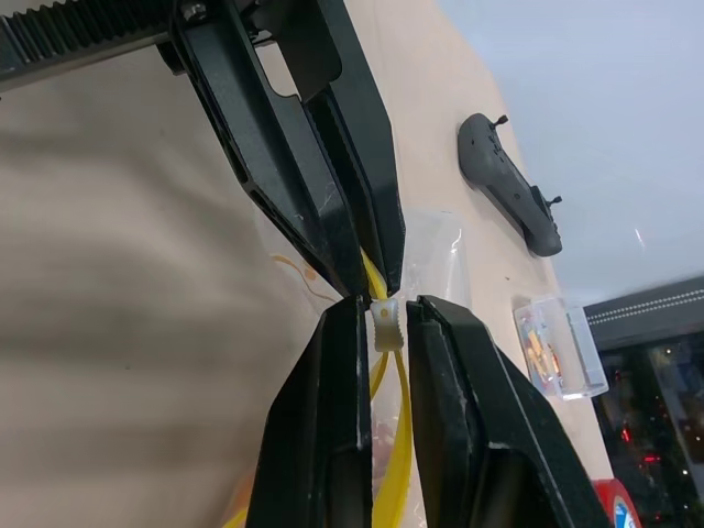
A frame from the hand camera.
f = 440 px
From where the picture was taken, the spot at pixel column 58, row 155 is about 13.5 centimetres away.
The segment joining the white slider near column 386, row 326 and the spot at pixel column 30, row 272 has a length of 10.1 centimetres.
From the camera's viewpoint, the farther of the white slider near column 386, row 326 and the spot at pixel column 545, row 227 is the spot at pixel column 545, row 227.
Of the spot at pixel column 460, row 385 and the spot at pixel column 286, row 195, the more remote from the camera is the spot at pixel column 286, row 195.
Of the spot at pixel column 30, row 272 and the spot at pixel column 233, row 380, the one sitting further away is the spot at pixel column 233, row 380.
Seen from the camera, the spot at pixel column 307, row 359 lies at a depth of 7.3 centimetres.
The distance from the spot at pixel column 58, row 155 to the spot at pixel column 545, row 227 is 46.9 centimetres.
